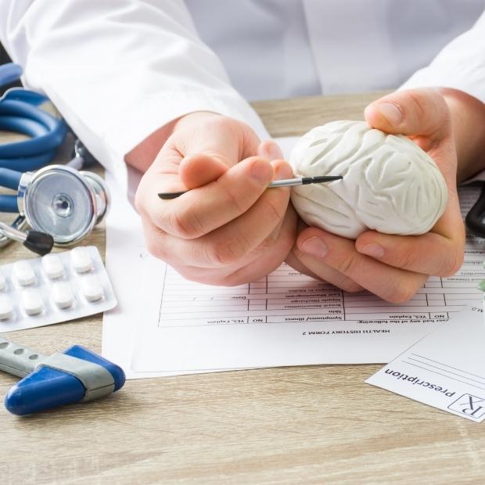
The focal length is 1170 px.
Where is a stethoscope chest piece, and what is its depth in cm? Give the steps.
Location: (62, 202)
Edges: (18, 194), (107, 210)
Apparent size = sqrt((107 - 18)^2 + (210 - 194)^2) = 90 px
Actual size ≈ 5.7 cm
Depth = focal length * actual size / apparent size = 1170 * 5.7 / 90 = 74.1 cm
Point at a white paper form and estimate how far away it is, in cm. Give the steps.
Location: (127, 278)
Edges: (128, 377), (130, 170)
Apparent size = sqrt((130 - 128)^2 + (377 - 170)^2) = 207 px
Actual size ≈ 12.4 cm
Depth = focal length * actual size / apparent size = 1170 * 12.4 / 207 = 70.1 cm
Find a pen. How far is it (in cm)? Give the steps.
Location: (274, 183)
Edges: (158, 195), (343, 177)
Apparent size = sqrt((343 - 158)^2 + (195 - 177)^2) = 186 px
Actual size ≈ 9.4 cm
Depth = focal length * actual size / apparent size = 1170 * 9.4 / 186 = 59.1 cm
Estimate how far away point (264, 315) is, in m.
0.648
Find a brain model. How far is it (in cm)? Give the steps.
Location: (366, 181)
Edges: (289, 162), (446, 201)
Apparent size = sqrt((446 - 289)^2 + (201 - 162)^2) = 162 px
Actual size ≈ 8.5 cm
Depth = focal length * actual size / apparent size = 1170 * 8.5 / 162 = 61.4 cm
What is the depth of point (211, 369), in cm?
60.2
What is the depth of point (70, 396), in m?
0.568
